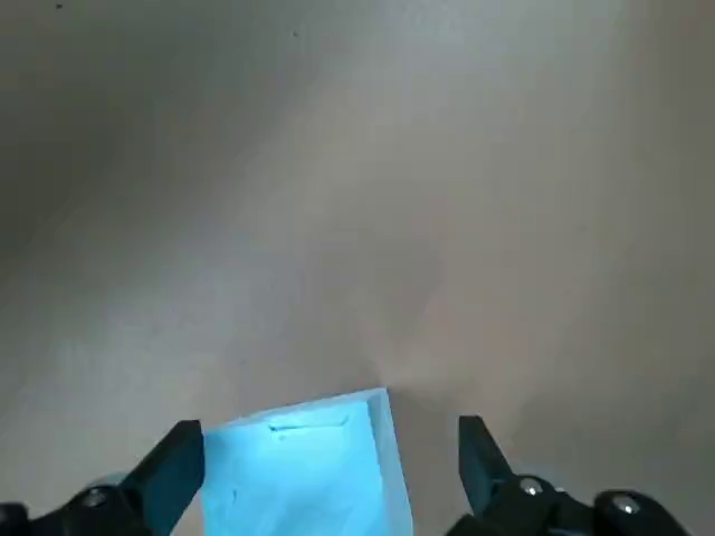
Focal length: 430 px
i need the depth for point [537, 187]
(Unit: cm) Round it.
21 centimetres
How far is point [448, 197] from where the picture was taken (cm)? Round it.
21 centimetres
Which of these two is further from the camera: point [77, 206], point [590, 372]?
point [77, 206]
How far away does point [375, 340] sit from the point where this was shot (cm)? Round it.
20 centimetres
In this picture, how far from the camera is point [324, 390] (cm)? Round it.
20 centimetres
